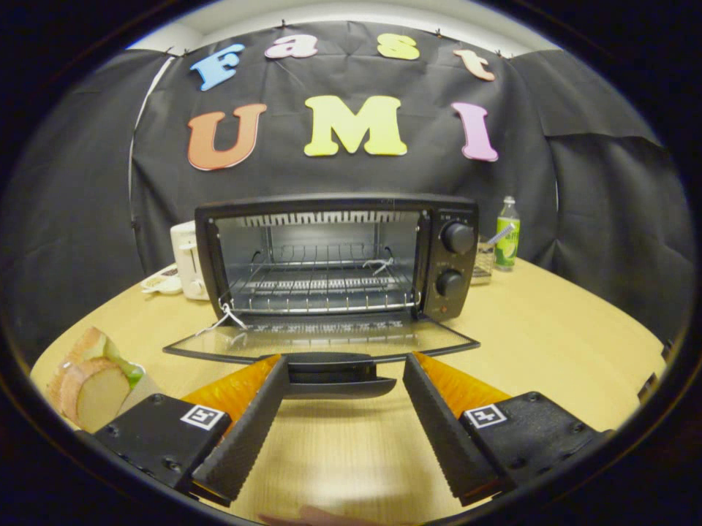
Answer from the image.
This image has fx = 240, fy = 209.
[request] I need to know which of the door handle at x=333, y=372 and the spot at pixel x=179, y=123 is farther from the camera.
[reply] spot at pixel x=179, y=123
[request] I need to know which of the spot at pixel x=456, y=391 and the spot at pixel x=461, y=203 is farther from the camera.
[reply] spot at pixel x=461, y=203
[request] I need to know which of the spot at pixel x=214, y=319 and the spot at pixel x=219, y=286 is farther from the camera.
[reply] spot at pixel x=214, y=319
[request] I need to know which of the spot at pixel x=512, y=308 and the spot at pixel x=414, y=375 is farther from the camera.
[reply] spot at pixel x=512, y=308
